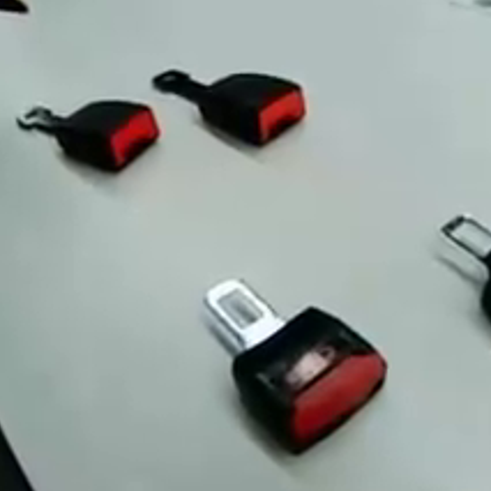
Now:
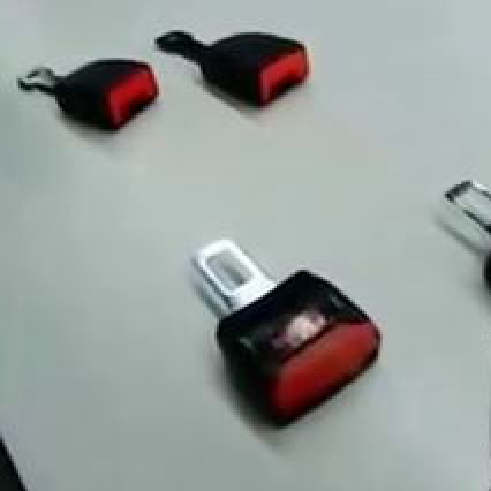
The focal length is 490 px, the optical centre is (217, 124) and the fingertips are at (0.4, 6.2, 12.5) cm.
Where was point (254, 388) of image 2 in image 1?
[272, 419]
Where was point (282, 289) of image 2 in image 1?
[292, 326]
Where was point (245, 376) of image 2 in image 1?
[262, 409]
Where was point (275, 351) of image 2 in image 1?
[289, 385]
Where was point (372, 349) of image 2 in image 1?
[379, 378]
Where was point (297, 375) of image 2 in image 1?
[311, 406]
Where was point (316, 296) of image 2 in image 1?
[326, 331]
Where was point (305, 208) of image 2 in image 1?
[307, 246]
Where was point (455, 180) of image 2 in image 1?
[450, 216]
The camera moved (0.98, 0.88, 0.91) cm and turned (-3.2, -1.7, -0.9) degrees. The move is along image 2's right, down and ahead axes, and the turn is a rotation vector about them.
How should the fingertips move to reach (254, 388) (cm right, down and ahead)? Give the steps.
Same point in image 1: (272, 419)
Lens distortion: too large to triangulate
Estimated depth ≈ 15.4 cm
Right of the camera ≈ 1.3 cm
Down from the camera ≈ 9.3 cm
Offset = (right, down, depth) − fingertips = (1.3, 9.3, 15.4) − (0.4, 6.2, 12.5) = (0.9, 3.1, 2.9) cm
Would closing now pinch that exact spot? no
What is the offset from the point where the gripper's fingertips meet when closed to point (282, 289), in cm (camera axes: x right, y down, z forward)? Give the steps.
Same point in image 1: (292, 326)
Lens distortion: too large to triangulate
Estimated depth ≈ 17.6 cm
Right of the camera ≈ 2.5 cm
Down from the camera ≈ 6.2 cm
Offset = (right, down, depth) − fingertips = (2.5, 6.2, 17.6) − (0.4, 6.2, 12.5) = (2.1, 0.0, 5.1) cm
Would closing now pinch that exact spot? no
